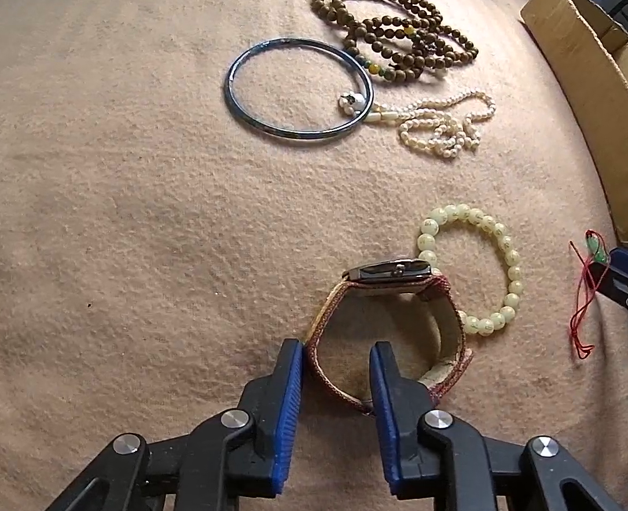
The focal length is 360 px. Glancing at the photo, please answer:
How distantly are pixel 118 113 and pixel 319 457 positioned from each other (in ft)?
0.538

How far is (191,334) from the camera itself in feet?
0.387

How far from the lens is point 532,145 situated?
18.8 cm

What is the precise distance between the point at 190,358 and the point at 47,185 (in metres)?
0.095

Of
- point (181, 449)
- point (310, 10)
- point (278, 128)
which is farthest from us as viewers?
point (310, 10)

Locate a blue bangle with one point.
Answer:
[297,91]

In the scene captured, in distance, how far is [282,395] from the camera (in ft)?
0.279

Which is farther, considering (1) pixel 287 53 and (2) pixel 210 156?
(1) pixel 287 53

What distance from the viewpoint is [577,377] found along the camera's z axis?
0.150 m

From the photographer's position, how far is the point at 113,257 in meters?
0.118

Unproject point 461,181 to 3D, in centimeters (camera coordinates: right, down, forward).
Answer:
(7.3, -3.7, 16.4)

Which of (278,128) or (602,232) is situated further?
(602,232)

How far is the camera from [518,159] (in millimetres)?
180

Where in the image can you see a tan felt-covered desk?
(72, 184)

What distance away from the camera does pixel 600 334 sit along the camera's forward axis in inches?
6.38

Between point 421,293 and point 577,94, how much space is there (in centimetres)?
23.6

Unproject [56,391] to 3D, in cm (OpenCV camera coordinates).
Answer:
(-9.6, 5.0, 10.0)

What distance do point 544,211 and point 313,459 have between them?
0.177 meters

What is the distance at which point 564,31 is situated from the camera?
7.80 inches
